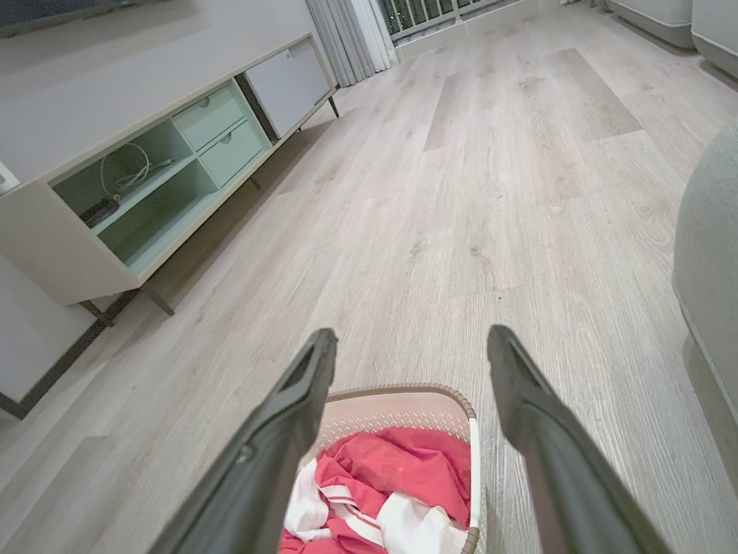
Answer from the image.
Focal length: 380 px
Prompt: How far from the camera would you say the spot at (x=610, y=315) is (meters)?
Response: 0.637 meters

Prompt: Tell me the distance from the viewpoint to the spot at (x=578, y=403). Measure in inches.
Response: 21.5 inches

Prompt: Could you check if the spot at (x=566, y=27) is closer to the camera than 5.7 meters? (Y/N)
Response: Y

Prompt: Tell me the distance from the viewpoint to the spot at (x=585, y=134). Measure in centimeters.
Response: 118.6 centimeters

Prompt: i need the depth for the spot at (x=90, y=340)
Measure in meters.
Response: 1.482 meters

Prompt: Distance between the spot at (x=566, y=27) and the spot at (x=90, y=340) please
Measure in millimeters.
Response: 3150 millimeters

